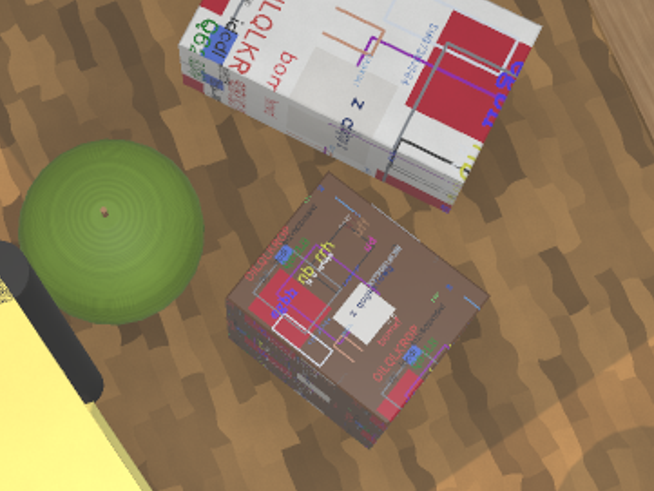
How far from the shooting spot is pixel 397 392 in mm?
748

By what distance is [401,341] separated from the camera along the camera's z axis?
751 millimetres

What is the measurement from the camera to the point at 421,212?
88.0cm

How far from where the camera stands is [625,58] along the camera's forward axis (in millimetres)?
1730

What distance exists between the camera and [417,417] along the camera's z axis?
0.863 m

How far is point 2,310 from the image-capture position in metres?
0.565

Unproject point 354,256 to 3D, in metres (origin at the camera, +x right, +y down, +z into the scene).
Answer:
(0.010, 0.004, 0.757)

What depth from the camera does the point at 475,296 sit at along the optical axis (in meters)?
0.756

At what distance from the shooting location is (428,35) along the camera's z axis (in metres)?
0.827

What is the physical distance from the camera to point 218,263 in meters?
0.872
